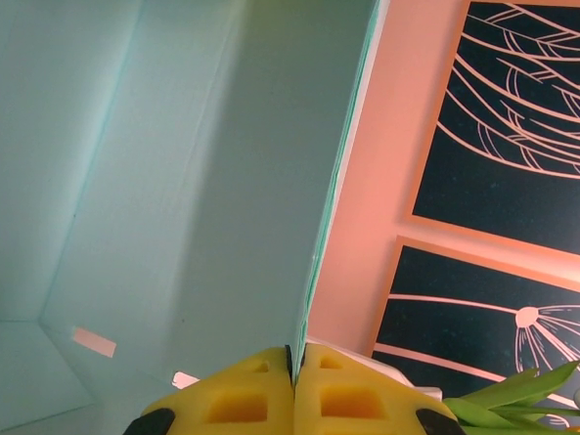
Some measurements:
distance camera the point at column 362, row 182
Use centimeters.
55.0 cm
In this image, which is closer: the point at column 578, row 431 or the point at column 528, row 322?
the point at column 578, row 431
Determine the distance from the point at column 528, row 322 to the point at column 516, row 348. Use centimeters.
3.6 cm
